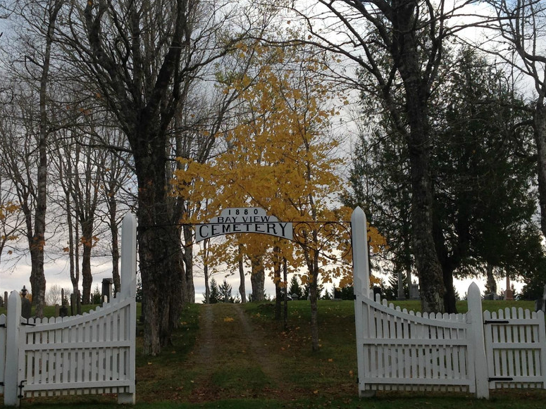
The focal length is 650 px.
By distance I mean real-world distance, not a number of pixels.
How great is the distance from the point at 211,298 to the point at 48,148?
20.2 meters

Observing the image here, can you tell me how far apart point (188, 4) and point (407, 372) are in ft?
38.6

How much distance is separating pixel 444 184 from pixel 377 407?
13.5 metres

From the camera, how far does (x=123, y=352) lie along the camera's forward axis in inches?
392

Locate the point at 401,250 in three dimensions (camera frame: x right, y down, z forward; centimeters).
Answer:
(475, 172, 2419)

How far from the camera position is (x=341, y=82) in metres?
13.9

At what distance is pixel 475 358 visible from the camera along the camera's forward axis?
32.3ft

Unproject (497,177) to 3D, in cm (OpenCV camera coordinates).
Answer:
(749, -91, 2204)

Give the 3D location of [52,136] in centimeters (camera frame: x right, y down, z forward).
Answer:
(-698, -216, 2041)

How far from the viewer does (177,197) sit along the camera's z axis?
19.4 metres

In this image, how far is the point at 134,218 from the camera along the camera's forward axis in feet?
34.1

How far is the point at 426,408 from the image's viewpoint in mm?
9482

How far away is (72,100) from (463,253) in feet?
47.5

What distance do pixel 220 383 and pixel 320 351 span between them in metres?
4.55

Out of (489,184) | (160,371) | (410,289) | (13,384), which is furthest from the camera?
(410,289)

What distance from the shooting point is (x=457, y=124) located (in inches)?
563

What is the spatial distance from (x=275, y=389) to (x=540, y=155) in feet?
31.2

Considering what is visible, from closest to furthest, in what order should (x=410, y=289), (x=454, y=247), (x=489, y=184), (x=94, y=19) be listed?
(x=94, y=19) < (x=489, y=184) < (x=454, y=247) < (x=410, y=289)

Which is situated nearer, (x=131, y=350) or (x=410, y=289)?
(x=131, y=350)

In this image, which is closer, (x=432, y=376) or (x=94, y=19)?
(x=432, y=376)

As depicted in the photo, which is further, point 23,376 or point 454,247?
point 454,247

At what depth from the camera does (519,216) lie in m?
23.6

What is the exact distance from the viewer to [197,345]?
16729mm
